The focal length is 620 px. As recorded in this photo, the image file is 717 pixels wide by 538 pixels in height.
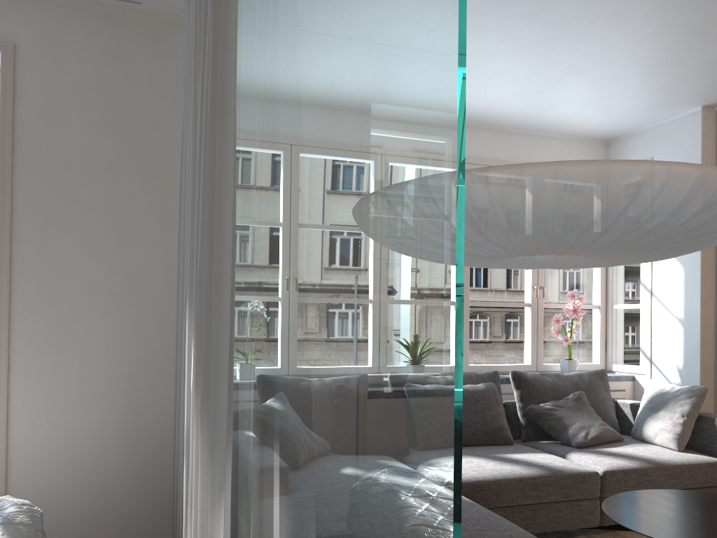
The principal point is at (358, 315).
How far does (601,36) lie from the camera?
3382mm

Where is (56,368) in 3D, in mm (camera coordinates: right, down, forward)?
(-1492, 263, 3057)

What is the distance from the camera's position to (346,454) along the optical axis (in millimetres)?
877

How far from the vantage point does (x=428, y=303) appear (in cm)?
63

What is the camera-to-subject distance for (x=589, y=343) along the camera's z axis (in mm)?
50761

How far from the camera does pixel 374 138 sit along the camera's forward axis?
31.0 inches

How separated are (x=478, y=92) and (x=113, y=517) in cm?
345

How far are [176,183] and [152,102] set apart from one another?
0.43 m

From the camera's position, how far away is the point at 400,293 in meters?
0.70

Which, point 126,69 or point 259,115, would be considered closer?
point 259,115

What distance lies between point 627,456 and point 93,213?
328 centimetres

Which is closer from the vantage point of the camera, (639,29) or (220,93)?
(220,93)

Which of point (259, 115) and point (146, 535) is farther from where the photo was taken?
point (146, 535)

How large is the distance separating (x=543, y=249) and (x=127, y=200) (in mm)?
2162

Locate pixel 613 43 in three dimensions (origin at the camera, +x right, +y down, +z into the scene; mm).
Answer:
(1431, -1523, 3471)

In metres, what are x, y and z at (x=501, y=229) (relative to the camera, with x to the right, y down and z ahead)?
(0.43, -0.26, 1.87)

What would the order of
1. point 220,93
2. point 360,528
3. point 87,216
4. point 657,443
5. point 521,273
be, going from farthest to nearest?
point 521,273
point 657,443
point 87,216
point 220,93
point 360,528

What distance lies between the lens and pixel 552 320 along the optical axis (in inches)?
198

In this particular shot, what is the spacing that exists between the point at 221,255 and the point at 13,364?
1974mm

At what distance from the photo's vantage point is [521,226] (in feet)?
6.00

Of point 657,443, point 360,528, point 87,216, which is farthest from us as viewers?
point 657,443

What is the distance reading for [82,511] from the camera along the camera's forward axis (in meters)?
3.09

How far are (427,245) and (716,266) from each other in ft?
15.1
